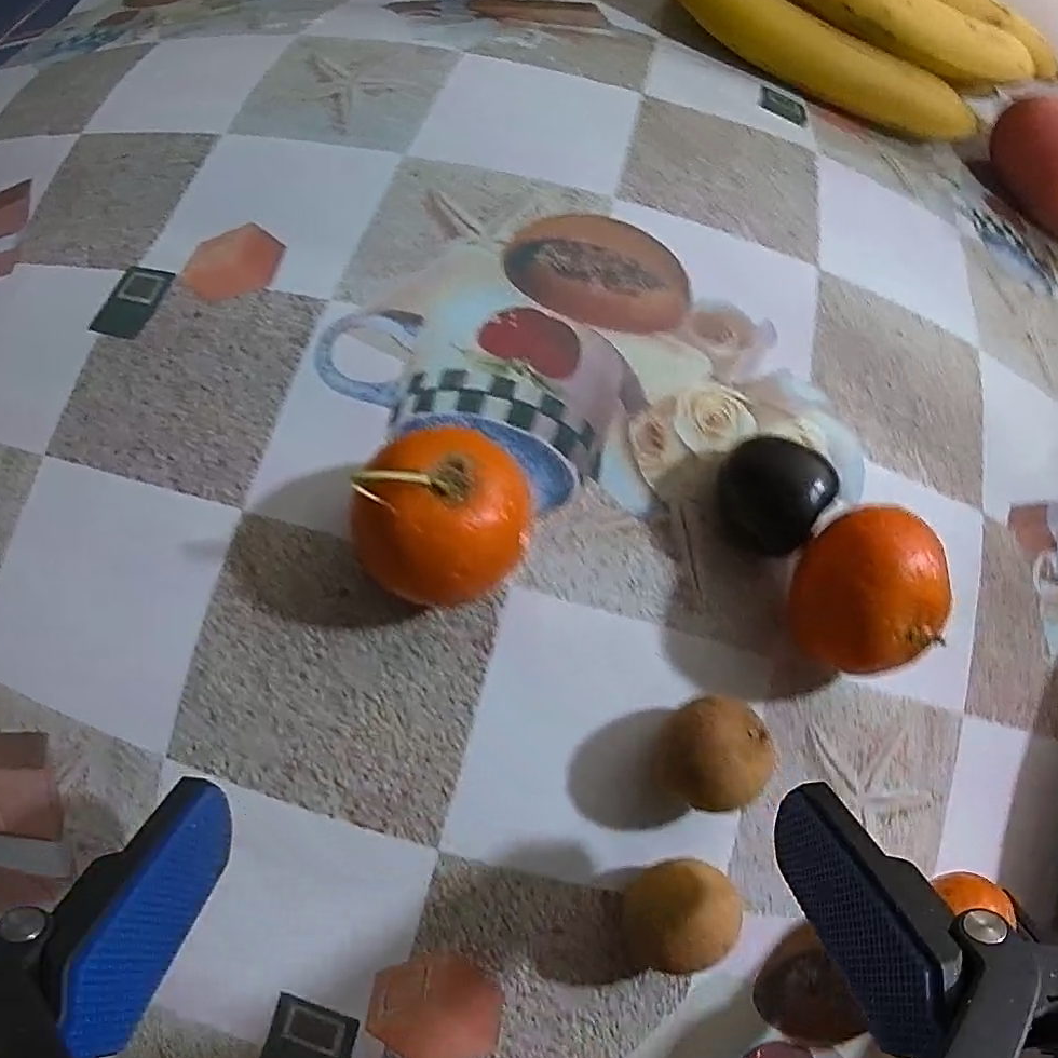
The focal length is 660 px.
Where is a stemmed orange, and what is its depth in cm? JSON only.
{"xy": [441, 515], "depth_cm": 12.1}
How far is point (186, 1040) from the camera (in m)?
0.121
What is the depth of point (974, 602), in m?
0.157
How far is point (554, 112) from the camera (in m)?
0.179
